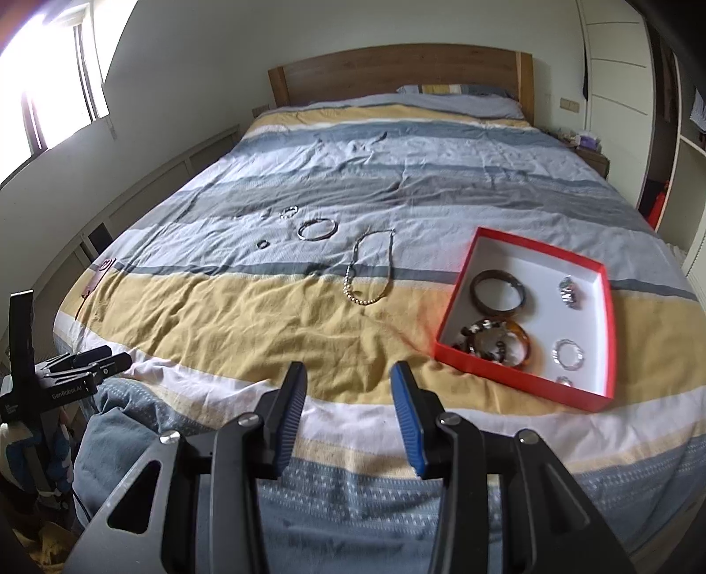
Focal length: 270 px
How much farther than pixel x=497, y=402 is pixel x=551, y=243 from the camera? 12.8 cm
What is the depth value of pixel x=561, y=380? 21.5 cm
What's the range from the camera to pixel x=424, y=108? 118.5 cm
